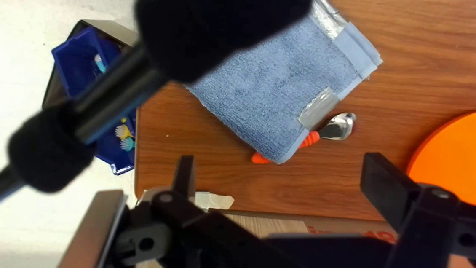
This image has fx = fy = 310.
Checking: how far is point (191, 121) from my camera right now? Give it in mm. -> About 354 mm
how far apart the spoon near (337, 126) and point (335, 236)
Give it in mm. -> About 278 mm
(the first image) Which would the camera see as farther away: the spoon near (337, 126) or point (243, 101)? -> The spoon near (337, 126)
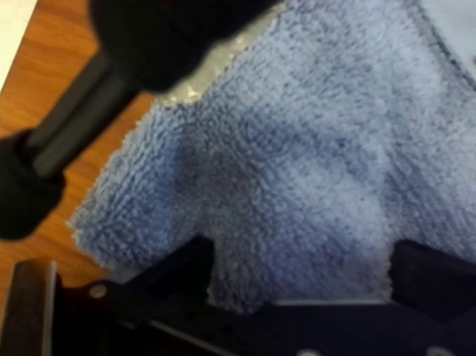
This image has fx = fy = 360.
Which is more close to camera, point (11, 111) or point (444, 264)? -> Point (444, 264)
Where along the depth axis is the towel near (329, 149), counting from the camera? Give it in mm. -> About 133 mm
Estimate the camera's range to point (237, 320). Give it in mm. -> About 80 mm
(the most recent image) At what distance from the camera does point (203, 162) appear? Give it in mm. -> About 136 mm
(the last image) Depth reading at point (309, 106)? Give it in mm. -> About 132 mm
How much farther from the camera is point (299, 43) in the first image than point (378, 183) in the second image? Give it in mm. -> 173 mm
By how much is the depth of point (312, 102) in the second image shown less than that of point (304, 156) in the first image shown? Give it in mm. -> 245 mm
